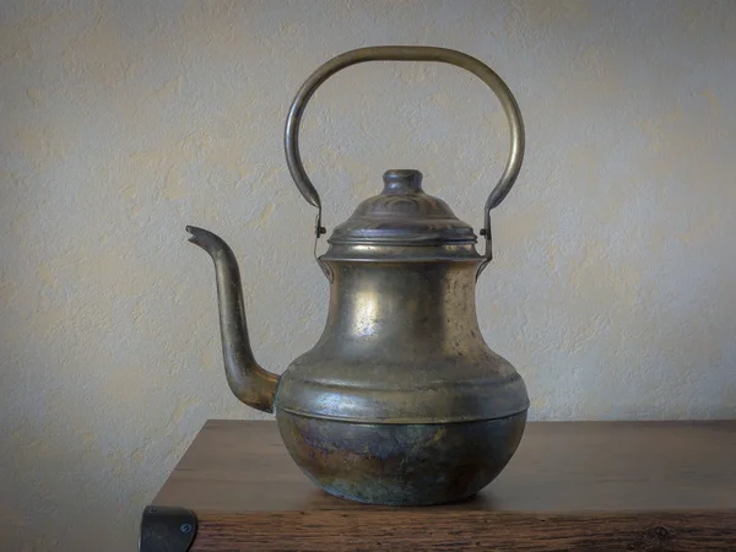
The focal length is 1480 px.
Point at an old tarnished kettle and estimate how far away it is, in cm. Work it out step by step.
Position in the image: (389, 334)
Edges: (385, 47), (389, 503)
Apparent size = √((389 - 385)² + (503 - 47)²) = 456 px
Actual size ≈ 33.4 cm
Distance from the camera = focal length × actual size / apparent size = 1480 × 33.4 / 456 = 108.4 cm
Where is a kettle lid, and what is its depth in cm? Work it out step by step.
Position in the image: (402, 217)
Edges: (335, 227), (469, 225)
Apparent size = √((469 - 335)² + (227 - 225)²) = 134 px
Actual size ≈ 9.9 cm
Distance from the camera = focal length × actual size / apparent size = 1480 × 9.9 / 134 = 109.3 cm
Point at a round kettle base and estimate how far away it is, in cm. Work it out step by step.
Position in the image: (401, 456)
Edges: (291, 454), (509, 459)
Apparent size = √((509 - 291)² + (459 - 454)²) = 218 px
Actual size ≈ 15.6 cm
Distance from the camera = focal length × actual size / apparent size = 1480 × 15.6 / 218 = 105.9 cm
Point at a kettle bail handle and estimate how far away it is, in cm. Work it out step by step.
Position in the image: (406, 55)
Edges: (291, 109), (521, 126)
Apparent size = √((521 - 291)² + (126 - 109)²) = 231 px
Actual size ≈ 17.7 cm
Distance from the camera = focal length × actual size / apparent size = 1480 × 17.7 / 231 = 113.4 cm
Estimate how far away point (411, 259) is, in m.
1.082
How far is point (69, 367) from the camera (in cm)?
142.1
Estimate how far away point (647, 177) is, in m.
1.448
